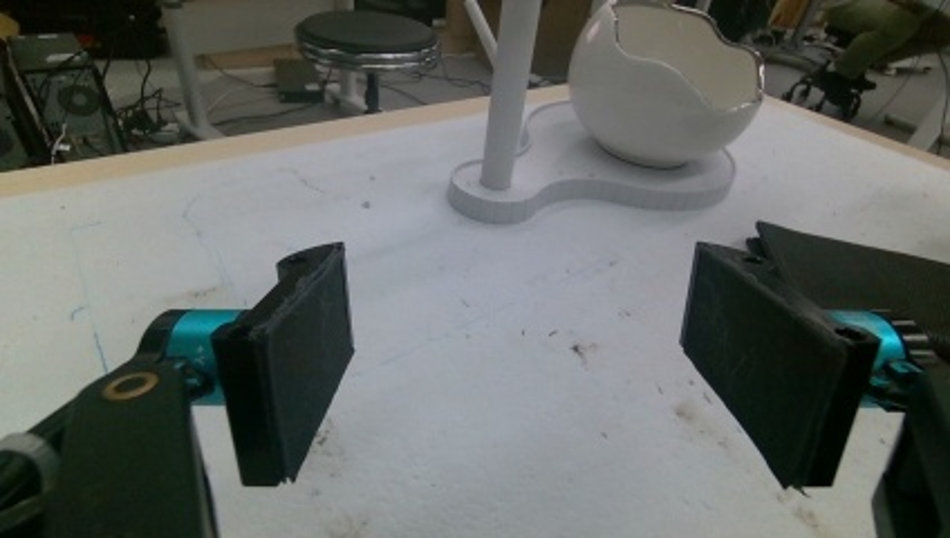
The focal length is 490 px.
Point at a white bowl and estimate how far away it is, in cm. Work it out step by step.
Pixel: (664, 84)
Opposite edges: (573, 62), (755, 110)
Span in the image = √((755 − 573)² + (110 − 62)²) = 188 px
True span ≈ 12.2 cm
Distance from the camera = focal length × true span ÷ span in the image = 490 × 12.2 ÷ 188 = 31.8 cm
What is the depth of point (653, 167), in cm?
35.5
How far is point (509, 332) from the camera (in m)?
0.229
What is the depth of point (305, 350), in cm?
8.1
